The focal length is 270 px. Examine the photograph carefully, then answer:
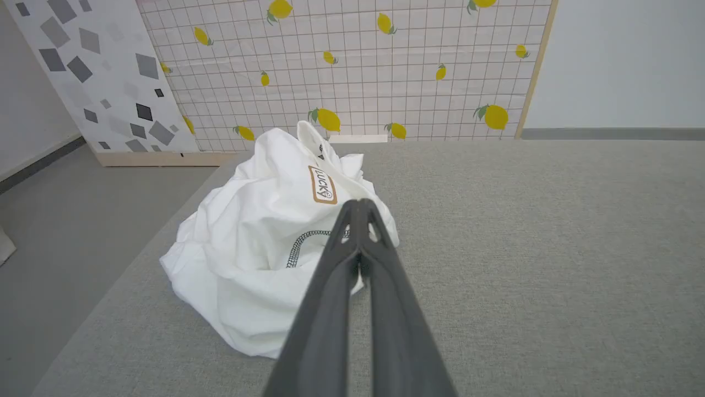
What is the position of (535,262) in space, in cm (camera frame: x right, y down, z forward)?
(17.3, 7.0, 24.8)

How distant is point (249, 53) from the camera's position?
2.852 feet

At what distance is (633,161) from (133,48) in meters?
1.35

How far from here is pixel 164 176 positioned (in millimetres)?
1148

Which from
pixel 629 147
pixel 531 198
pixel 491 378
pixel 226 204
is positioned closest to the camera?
pixel 491 378

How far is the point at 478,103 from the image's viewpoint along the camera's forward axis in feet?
2.94

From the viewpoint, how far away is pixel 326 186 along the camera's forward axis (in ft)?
0.74

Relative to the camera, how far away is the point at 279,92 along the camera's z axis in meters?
0.94

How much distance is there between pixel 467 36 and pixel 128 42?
1110mm

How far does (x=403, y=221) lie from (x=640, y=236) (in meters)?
0.24

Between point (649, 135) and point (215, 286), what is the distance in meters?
1.66

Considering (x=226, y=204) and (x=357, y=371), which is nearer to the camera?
(x=357, y=371)

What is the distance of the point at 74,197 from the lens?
1.09 m

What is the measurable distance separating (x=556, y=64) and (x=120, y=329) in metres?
1.35

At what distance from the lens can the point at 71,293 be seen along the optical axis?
0.71 meters

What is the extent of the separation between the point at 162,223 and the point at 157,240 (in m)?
0.70

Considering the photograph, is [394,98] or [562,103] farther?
[562,103]

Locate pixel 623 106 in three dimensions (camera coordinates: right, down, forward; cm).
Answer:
(108.3, -32.8, 102.0)

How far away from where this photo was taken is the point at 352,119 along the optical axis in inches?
38.27

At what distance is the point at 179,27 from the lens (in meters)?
0.84

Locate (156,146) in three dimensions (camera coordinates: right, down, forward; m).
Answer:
(-0.838, -0.177, 1.125)

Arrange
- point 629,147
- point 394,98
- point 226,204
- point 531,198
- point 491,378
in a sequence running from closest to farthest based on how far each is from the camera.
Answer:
1. point 491,378
2. point 226,204
3. point 531,198
4. point 629,147
5. point 394,98

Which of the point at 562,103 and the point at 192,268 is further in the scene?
the point at 562,103
